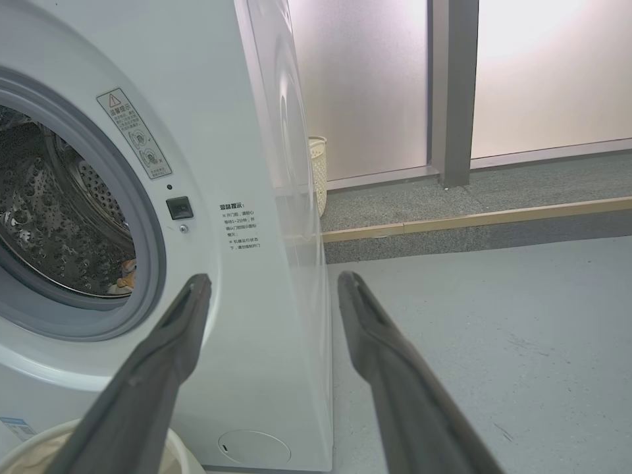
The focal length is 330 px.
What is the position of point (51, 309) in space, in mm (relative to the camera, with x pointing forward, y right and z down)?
(416, -383, 106)

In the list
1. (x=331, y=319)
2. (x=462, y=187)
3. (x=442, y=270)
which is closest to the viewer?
(x=331, y=319)

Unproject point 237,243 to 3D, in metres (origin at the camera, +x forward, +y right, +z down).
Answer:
(0.303, -0.076, 0.006)

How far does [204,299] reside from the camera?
0.302ft

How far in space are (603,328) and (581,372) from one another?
0.14m

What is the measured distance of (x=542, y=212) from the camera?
38.20 inches

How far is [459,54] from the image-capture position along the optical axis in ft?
3.29

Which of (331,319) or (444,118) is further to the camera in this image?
(444,118)

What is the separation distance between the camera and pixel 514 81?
1.12 m

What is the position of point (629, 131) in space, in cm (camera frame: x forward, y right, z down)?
(118.7, 106.4, -36.1)

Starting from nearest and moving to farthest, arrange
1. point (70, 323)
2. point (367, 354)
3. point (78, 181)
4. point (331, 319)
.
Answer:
point (367, 354)
point (70, 323)
point (78, 181)
point (331, 319)

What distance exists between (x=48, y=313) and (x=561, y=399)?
853 millimetres

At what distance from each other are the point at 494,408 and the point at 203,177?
2.110 feet

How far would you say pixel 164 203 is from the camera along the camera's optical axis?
0.30m

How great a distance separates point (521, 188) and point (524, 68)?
15.55 inches

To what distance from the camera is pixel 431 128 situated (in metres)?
1.24

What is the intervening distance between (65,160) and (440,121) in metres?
1.10

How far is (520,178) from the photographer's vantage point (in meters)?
1.14

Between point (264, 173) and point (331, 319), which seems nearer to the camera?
point (264, 173)

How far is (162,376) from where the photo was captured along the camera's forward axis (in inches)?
2.69

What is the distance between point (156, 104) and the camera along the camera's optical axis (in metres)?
0.24

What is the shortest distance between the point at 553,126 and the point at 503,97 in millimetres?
209

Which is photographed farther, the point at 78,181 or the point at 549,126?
the point at 549,126
